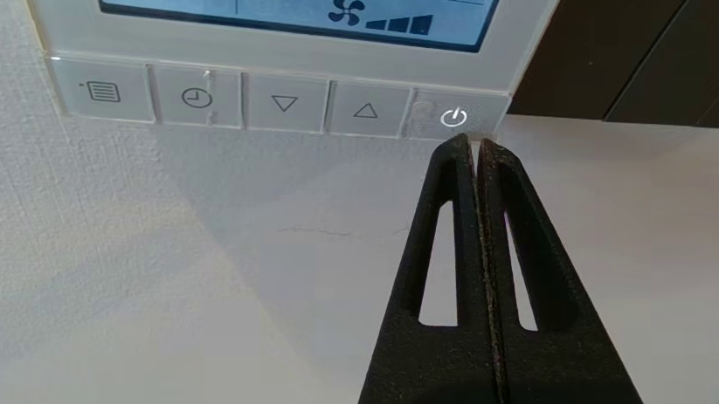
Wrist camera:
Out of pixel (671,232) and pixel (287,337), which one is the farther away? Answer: pixel (287,337)
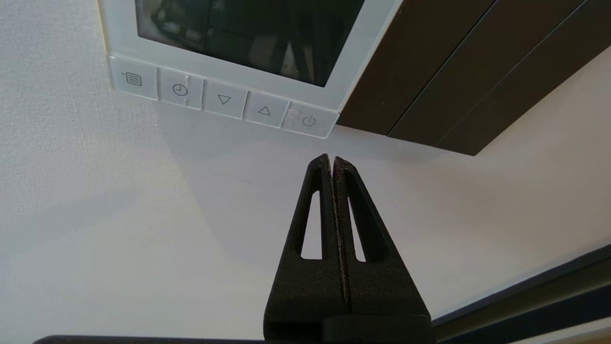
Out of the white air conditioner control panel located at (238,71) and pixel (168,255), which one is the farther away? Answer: pixel (168,255)
